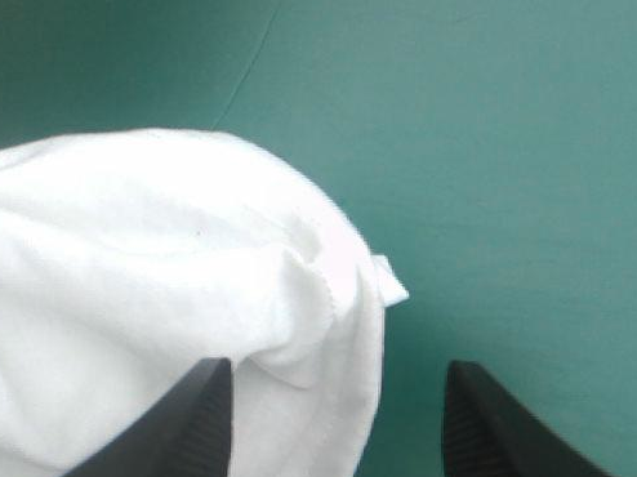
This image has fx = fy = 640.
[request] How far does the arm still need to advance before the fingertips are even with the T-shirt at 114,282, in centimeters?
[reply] Around 2.3 cm to go.
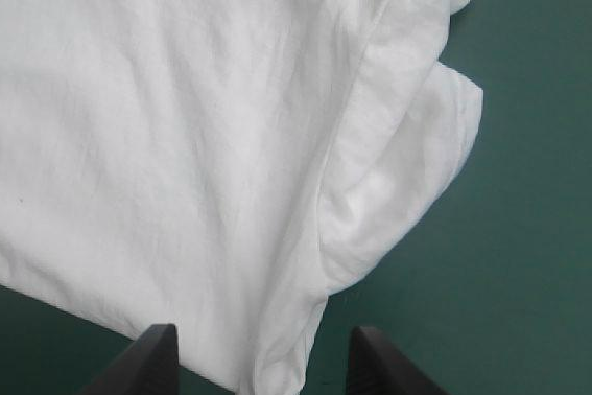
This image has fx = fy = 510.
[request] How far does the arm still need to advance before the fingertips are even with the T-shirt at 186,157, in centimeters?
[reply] Around 18.0 cm to go.
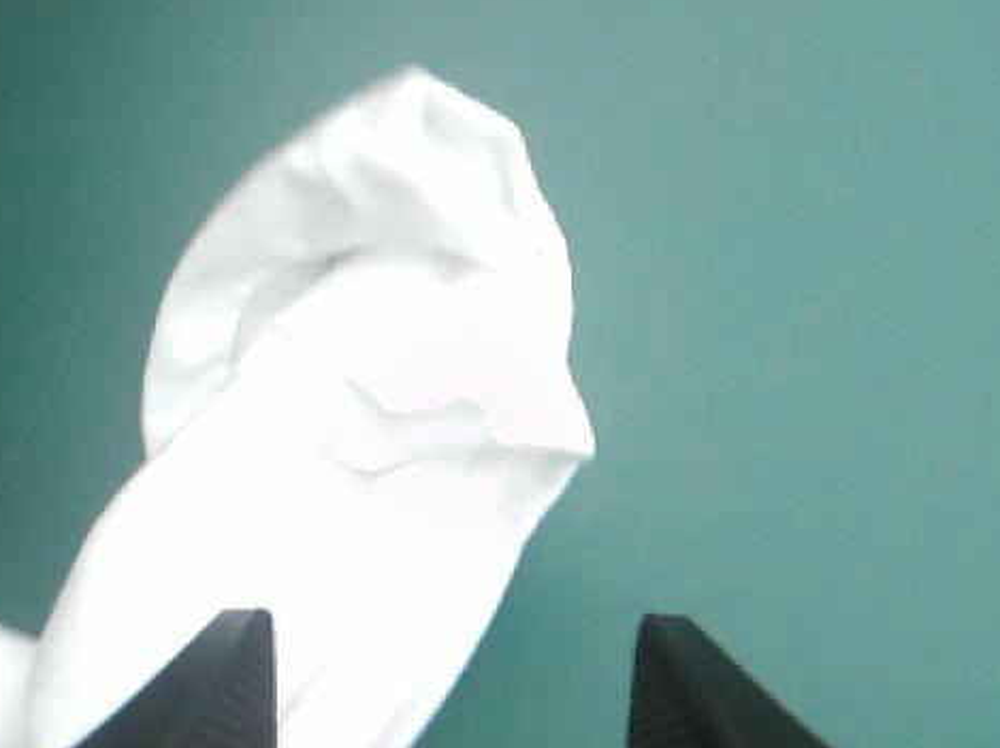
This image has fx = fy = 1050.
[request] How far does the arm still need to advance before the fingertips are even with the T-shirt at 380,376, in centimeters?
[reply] Around 10.2 cm to go.
